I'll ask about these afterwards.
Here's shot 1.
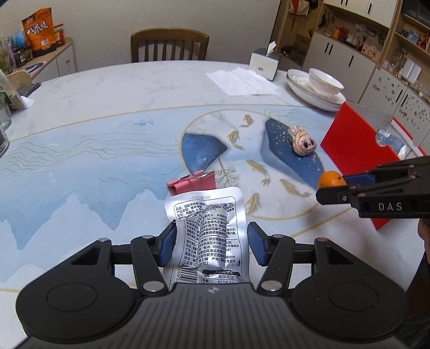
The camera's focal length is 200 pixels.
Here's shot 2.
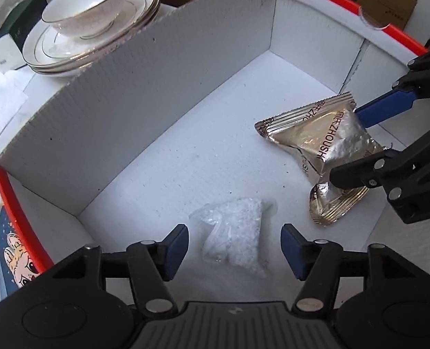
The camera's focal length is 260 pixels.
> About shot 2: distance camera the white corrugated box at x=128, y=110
18.3 centimeters
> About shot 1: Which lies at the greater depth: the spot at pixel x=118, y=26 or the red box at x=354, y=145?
The spot at pixel x=118, y=26
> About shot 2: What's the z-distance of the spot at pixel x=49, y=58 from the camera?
24.8 centimeters
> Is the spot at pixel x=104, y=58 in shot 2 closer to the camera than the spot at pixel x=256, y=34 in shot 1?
Yes
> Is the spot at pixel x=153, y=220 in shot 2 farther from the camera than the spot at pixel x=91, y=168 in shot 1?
No
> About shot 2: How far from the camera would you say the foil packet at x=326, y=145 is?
17.9 centimeters
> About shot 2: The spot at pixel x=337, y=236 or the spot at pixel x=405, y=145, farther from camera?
The spot at pixel x=405, y=145
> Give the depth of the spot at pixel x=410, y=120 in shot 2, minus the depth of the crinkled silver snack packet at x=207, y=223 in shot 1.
4.4 centimeters
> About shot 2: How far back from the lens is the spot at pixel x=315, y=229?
19.3 centimeters
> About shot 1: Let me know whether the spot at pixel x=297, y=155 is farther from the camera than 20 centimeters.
Yes
